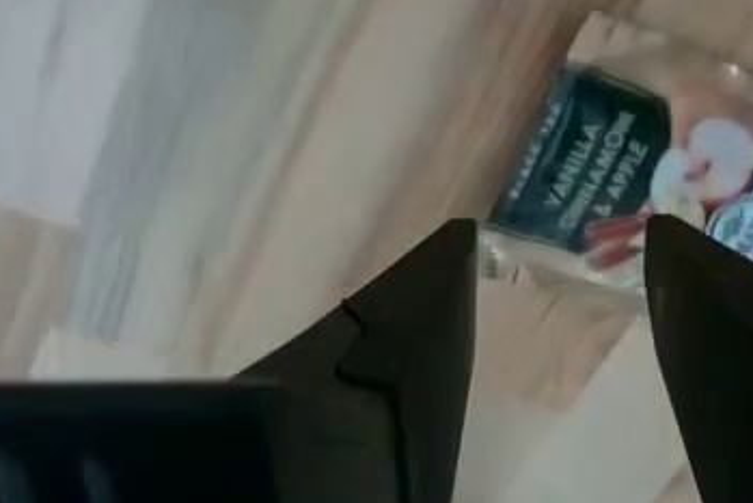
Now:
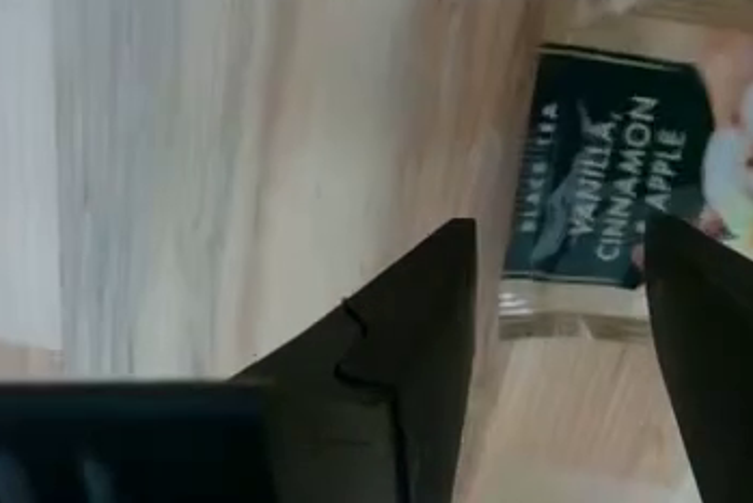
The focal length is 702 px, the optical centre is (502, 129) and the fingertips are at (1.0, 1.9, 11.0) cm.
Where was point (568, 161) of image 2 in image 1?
[558, 149]
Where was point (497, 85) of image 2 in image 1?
[520, 82]
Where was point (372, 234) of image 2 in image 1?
[390, 172]
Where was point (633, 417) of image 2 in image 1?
[546, 350]
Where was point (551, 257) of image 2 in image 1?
[524, 220]
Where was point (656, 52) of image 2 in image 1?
[644, 84]
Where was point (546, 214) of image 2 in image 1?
[530, 186]
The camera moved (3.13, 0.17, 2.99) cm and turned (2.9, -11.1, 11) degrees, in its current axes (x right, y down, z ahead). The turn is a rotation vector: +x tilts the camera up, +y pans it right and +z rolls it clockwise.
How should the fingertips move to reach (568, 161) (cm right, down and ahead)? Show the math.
In image 1: (558, 149)
Lens distortion: small
Without the rotation = (558, 149) rotated by (-2.9, 11.1, -11) degrees = (705, 161)
Shift in x = 705 - 568 = 137 px
Pixels from centre = 705 - 502 = 203 px
Depth = (focal length * move right - pixels from centre * move ahead) / shift = (702 * 3.13 - 203 * 2.99) / 137 = (2197.26 - 606.97) / 137 = 1590.29 / 137 = 11.6 cm
Right of the camera = (x - centre x) * depth / focal length = (568 - 502) * 11.6 / 702 = 1.1 cm
Down from the camera = (y - centre y) * depth / focal length = (161 - 129) * 11.6 / 702 = 0.5 cm
Offset = (right, down, depth) - fingertips = (1.1, 0.5, 11.6) - (1.0, 1.9, 11.0) = (0.1, -1.4, 0.6) cm
Would closing now pinch that exact spot? maybe
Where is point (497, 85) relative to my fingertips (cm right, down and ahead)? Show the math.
In image 1: (520, 82)
Lens distortion: small
Without the rotation = (520, 82) rotated by (-2.9, 11.1, -11) degrees = (651, 101)
Shift in x = 651 - 497 = 154 px
Pixels from centre = 651 - 502 = 149 px
Depth = (focal length * move right - pixels from centre * move ahead) / shift = (702 * 3.13 - 149 * 2.99) / 154 = (2197.26 - 445.51) / 154 = 1751.75 / 154 = 11.4 cm
Right of the camera = (x - centre x) * depth / focal length = (497 - 502) * 11.4 / 702 = -0.1 cm
Down from the camera = (y - centre y) * depth / focal length = (85 - 129) * 11.4 / 702 = -0.7 cm
Offset = (right, down, depth) - fingertips = (-0.1, -0.7, 11.4) - (1.0, 1.9, 11.0) = (-1.1, -2.6, 0.4) cm
Would closing now pinch that exact spot? no
